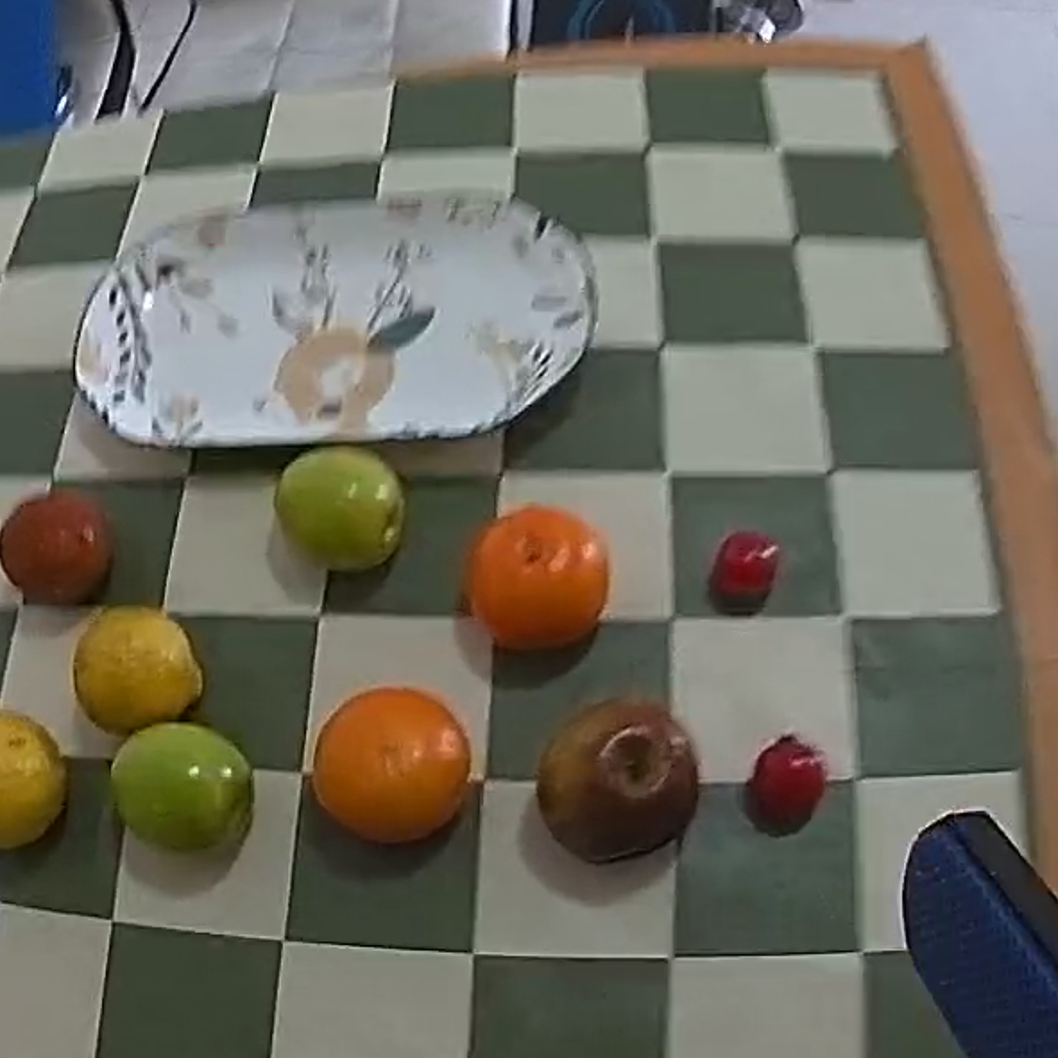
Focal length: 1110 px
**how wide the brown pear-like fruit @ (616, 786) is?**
That'd be about 6.3 centimeters.

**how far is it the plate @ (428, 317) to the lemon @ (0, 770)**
I'd say 31.5 centimeters.

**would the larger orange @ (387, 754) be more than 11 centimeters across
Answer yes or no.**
no

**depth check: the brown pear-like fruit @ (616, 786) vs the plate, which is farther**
The plate, it's more distant.

